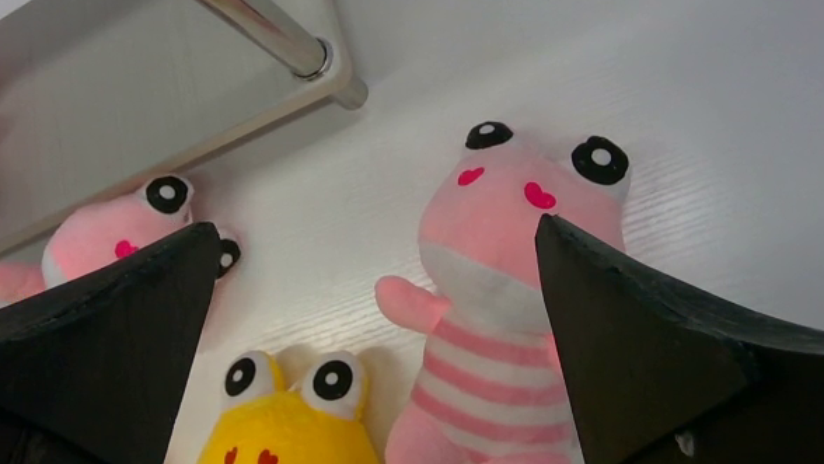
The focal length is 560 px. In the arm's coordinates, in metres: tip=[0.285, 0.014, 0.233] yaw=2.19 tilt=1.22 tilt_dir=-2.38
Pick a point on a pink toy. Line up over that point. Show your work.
Pink toy: at (107, 232)
Spot straight below the gripper: (485, 279)
Gap right in the picture ≈ -0.255 m
Gap up in the picture ≈ 0.044 m
Picture right, in the arm's axes = (cos(yaw), sin(yaw)) = (cos(2.19), sin(2.19)) = (-0.580, 0.814)
Picture up, in the arm's axes = (-sin(yaw), cos(yaw)) = (-0.814, -0.580)
Move = gap right × picture right + gap up × picture up = -0.255 × (-0.580, 0.814) + 0.044 × (-0.814, -0.580) = (0.112, -0.233) m
New position = tip + move = (0.285, 0.014) + (0.112, -0.233) = (0.397, -0.219) m
Length of the move = √(0.112² + (-0.233)²) = 0.259 m
Already lined up (within 0.02 m)? 0.259 ≥ 0.02, so no
